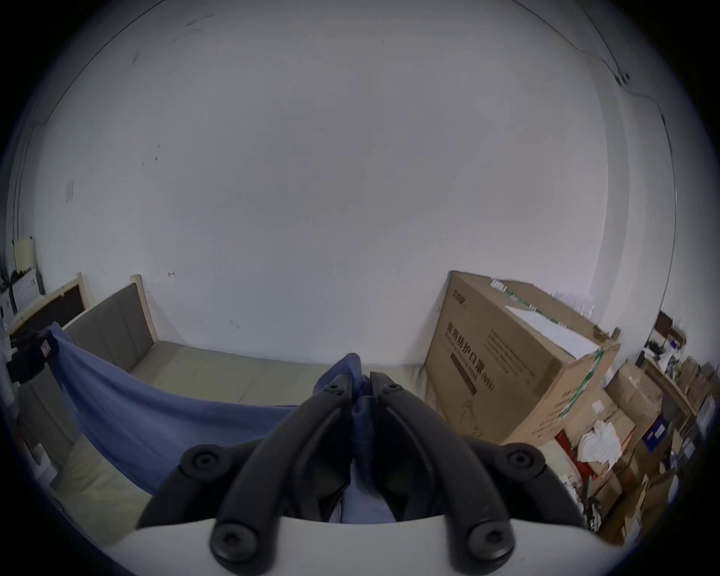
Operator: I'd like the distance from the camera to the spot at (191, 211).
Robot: Close to 0.652 m.
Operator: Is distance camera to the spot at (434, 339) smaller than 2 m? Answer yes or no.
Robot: Yes.
